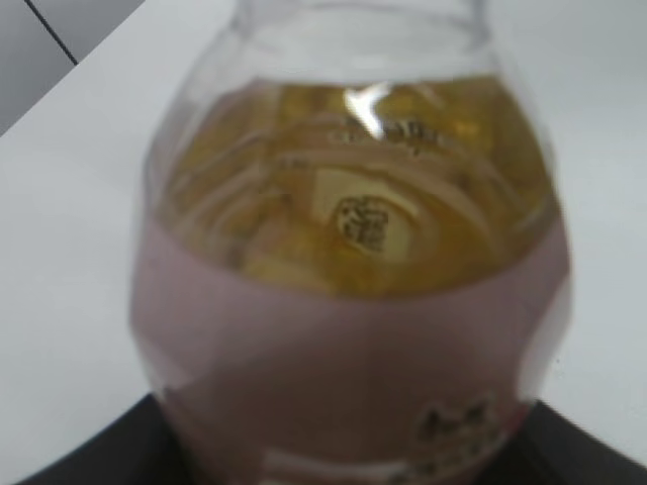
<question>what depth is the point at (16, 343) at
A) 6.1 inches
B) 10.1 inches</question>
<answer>B</answer>
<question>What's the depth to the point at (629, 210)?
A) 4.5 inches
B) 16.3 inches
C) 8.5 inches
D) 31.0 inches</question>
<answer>C</answer>
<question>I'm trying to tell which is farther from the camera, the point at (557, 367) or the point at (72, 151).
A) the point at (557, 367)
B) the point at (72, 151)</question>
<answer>B</answer>
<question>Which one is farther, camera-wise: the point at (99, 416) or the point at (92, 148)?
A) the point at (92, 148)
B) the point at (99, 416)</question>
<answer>A</answer>
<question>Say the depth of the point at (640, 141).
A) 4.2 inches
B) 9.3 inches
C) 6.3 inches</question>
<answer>B</answer>
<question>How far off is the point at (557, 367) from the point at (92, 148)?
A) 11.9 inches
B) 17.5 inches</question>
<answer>A</answer>
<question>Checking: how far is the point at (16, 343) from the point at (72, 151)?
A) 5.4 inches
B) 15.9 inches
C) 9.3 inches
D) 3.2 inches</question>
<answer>A</answer>
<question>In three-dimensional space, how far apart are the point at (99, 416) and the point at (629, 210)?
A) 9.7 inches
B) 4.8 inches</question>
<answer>A</answer>
